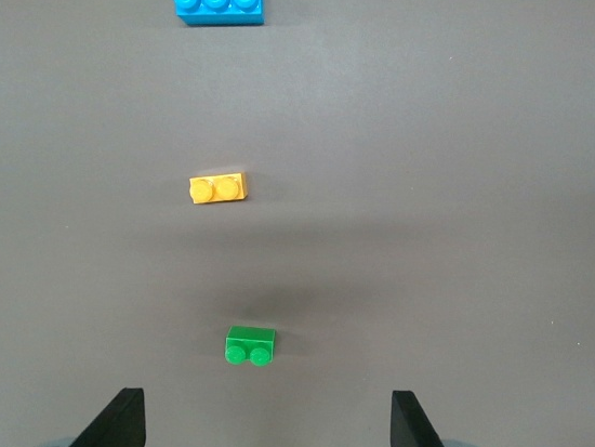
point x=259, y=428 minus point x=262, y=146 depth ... 8.9cm
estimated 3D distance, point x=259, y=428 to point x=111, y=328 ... 26.4cm
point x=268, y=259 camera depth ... 56.5cm
